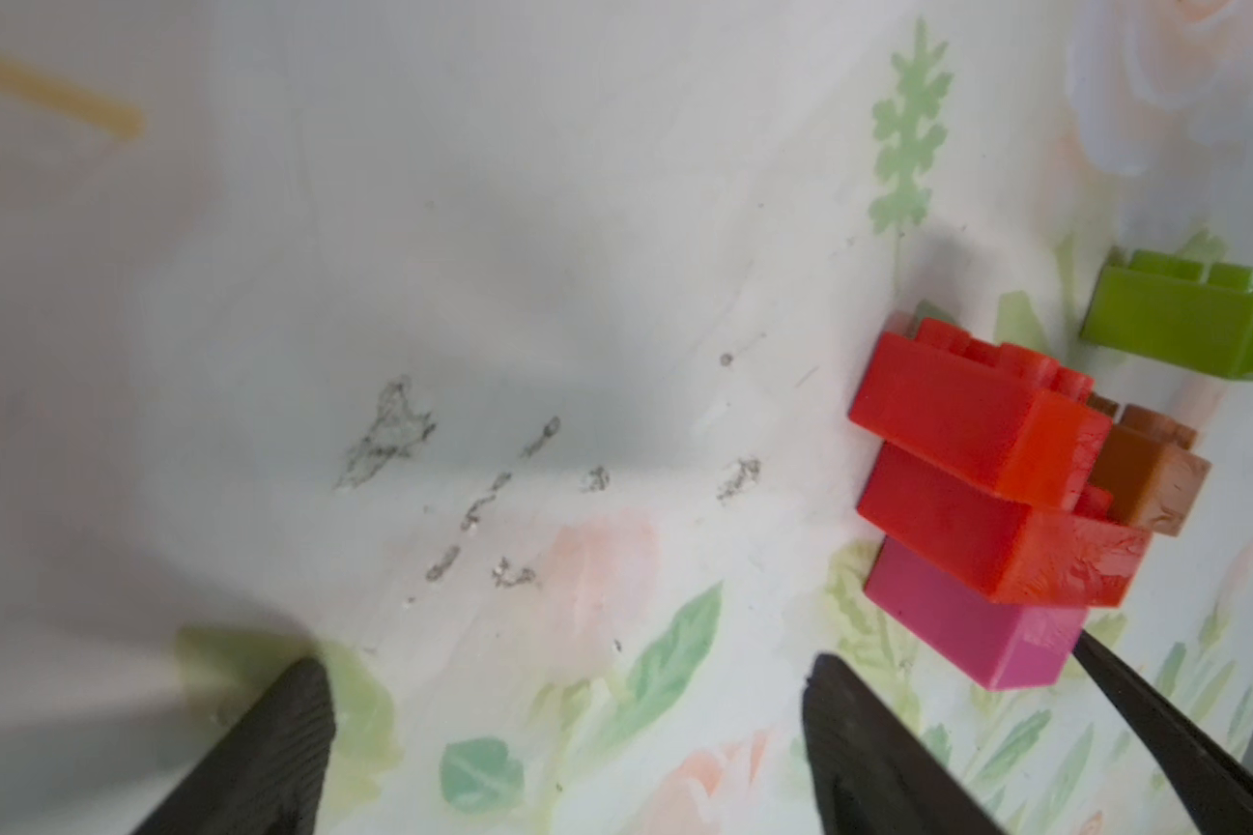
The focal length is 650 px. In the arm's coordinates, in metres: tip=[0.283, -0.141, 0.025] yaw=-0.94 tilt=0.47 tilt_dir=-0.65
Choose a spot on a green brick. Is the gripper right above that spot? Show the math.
Green brick: at (1208, 317)
Spot straight below the gripper: (525, 608)
Offset right in the image ~ 0.172 m
Offset up in the image ~ 0.028 m
Image right, in the arm's axes = (cos(yaw), sin(yaw)) = (cos(-0.94), sin(-0.94)) = (0.590, -0.808)
Image up, in the arm's axes = (-sin(yaw), cos(yaw)) = (0.808, 0.590)
Move = offset right * image right + offset up * image up = 0.172 * (0.590, -0.808) + 0.028 * (0.808, 0.590) = (0.124, -0.122) m
New position = tip + move = (0.283, -0.141) + (0.124, -0.122) = (0.407, -0.263) m
Length of the move = sqrt(0.124**2 + (-0.122)**2) = 0.174 m
Lined up (within 0.02 m)? 0.174 >= 0.02, so no
